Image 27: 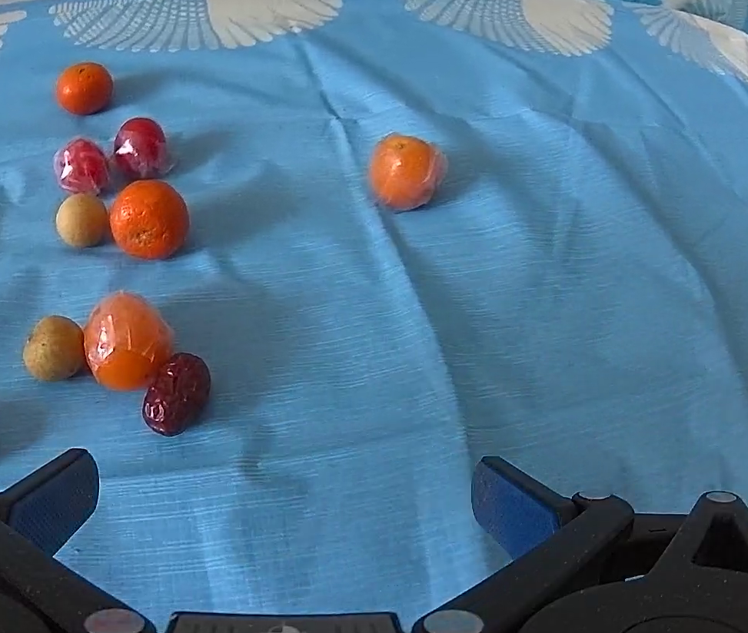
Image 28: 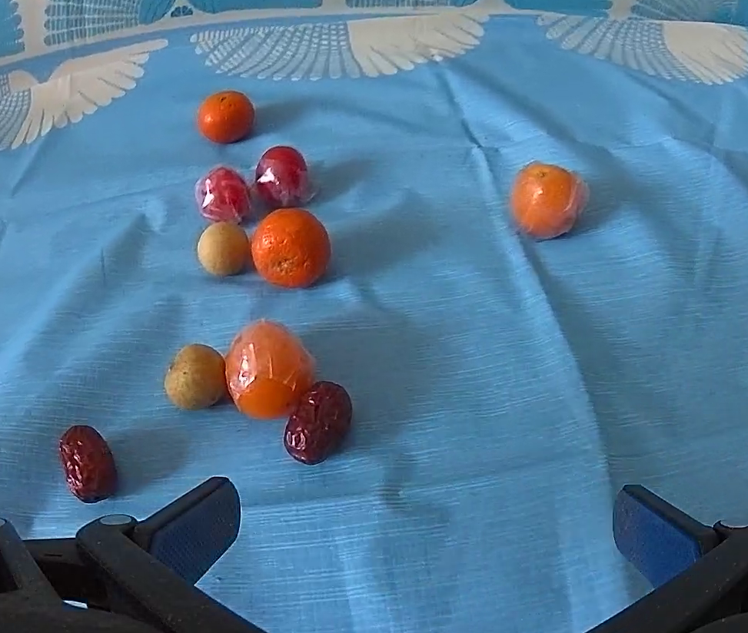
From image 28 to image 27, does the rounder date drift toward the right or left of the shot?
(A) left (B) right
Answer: (A) left
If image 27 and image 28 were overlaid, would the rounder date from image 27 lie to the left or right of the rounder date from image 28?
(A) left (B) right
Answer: (A) left
